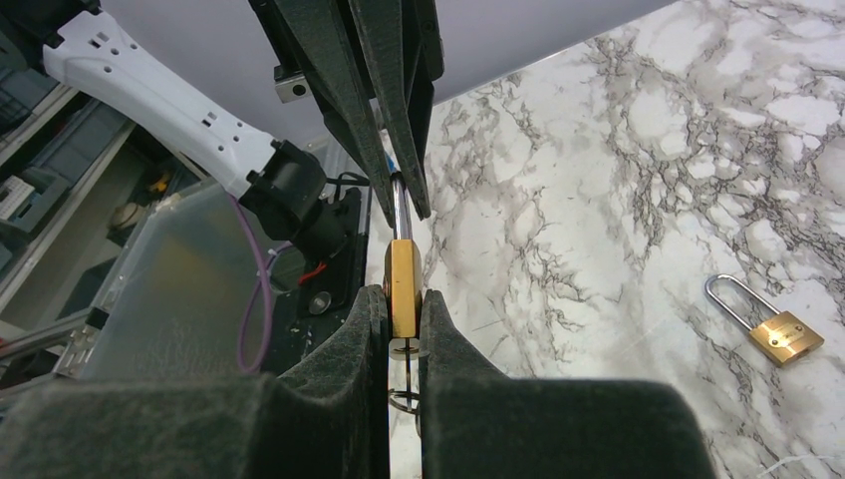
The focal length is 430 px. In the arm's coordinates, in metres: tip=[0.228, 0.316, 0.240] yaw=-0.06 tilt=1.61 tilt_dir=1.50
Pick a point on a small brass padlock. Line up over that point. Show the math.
Small brass padlock: pixel (404, 280)
Going straight down, the gripper lands at: (409, 297)
Gap right in the picture ~ 0.007 m
Gap up in the picture ~ -0.008 m, after correcting for the viewing angle (in raw pixels, the point is above the landing spot)
Picture right, in the arm's axes = (cos(yaw), sin(yaw)) = (cos(-0.06), sin(-0.06)) = (0.998, -0.060)
Picture up, in the arm's axes = (-sin(yaw), cos(yaw)) = (0.060, 0.998)
Move = gap right * picture right + gap up * picture up = 0.007 * (0.998, -0.060) + (-0.008) * (0.060, 0.998) = (0.007, -0.008) m
Target = tip + move = (0.228, 0.316) + (0.007, -0.008) = (0.235, 0.308) m
Length of the move = sqrt(0.007**2 + (-0.008)**2) = 0.011 m
Lined up already (within 0.02 m)? 0.011 < 0.02, so yes
